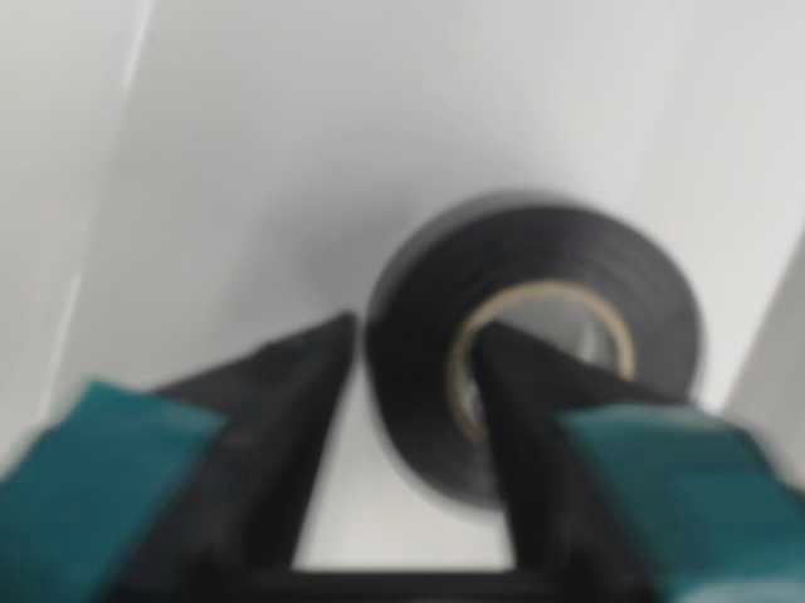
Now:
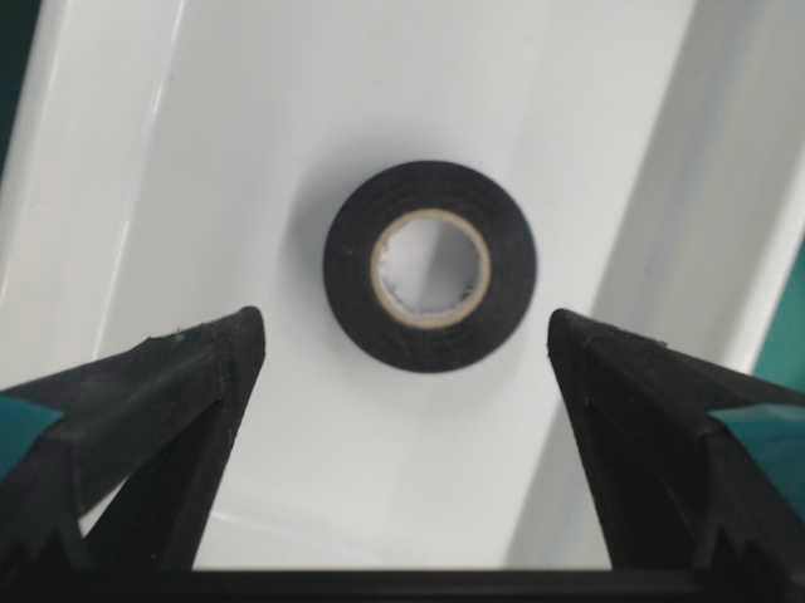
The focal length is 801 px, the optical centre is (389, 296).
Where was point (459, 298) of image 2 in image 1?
hidden
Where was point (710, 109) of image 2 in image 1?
out of view
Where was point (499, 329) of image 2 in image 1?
hidden
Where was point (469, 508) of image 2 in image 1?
out of view
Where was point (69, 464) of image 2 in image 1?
on the gripper
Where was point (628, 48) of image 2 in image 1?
out of view
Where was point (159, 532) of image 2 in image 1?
on the gripper
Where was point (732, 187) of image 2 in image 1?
out of view
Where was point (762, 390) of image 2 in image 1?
on the gripper
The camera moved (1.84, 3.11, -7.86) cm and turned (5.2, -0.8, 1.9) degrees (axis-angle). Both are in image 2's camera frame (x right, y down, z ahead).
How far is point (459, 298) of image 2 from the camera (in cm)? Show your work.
Match in image 1: hidden, so can't triangulate
Depth ≈ 26.0 cm
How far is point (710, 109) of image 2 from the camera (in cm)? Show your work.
Match in image 1: out of view, so can't triangulate
Depth ≈ 25.0 cm
